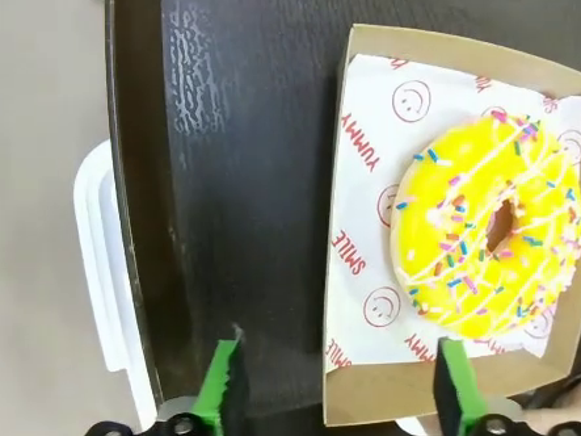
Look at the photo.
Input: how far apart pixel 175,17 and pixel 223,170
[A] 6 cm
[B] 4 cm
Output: A
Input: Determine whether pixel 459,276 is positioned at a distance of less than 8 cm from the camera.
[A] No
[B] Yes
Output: A
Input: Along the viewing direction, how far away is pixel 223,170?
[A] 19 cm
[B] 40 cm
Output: A
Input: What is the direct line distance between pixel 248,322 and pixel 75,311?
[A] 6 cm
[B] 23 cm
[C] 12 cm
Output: B
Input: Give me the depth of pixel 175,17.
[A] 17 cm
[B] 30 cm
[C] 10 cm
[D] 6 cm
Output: A
